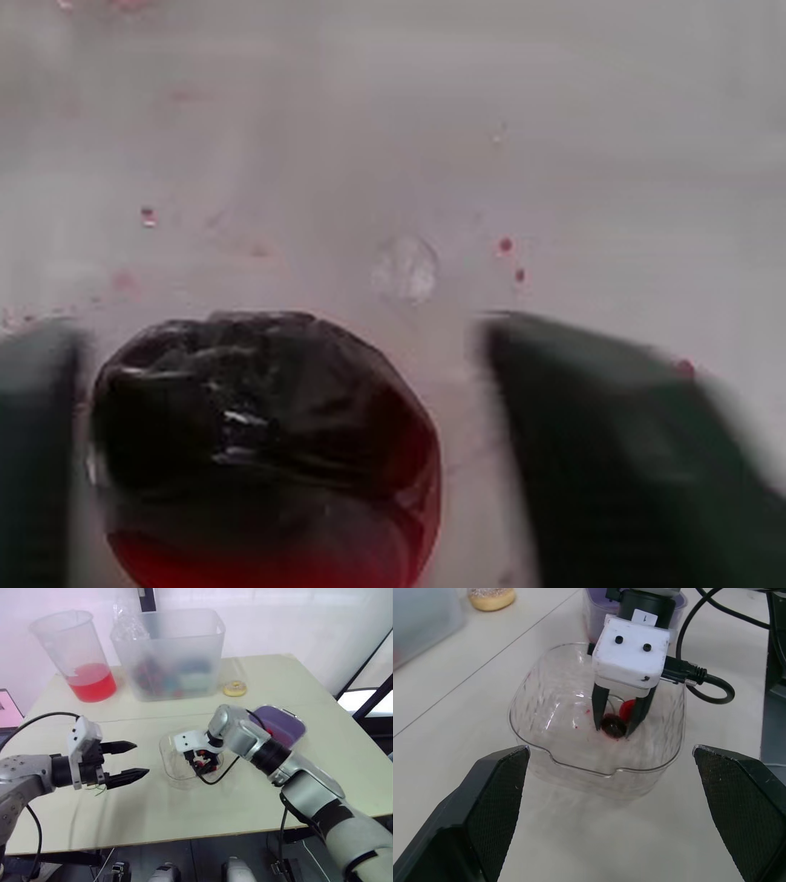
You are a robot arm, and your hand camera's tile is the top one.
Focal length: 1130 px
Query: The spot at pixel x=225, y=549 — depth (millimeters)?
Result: 90 millimeters
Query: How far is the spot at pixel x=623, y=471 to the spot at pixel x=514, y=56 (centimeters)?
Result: 4.7 centimeters
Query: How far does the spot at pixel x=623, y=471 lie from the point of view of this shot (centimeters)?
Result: 8.5 centimeters
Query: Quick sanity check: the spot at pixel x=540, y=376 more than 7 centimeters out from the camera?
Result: Yes
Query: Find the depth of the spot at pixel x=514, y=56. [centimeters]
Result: 11.4 centimeters
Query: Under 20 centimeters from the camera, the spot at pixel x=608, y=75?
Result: Yes
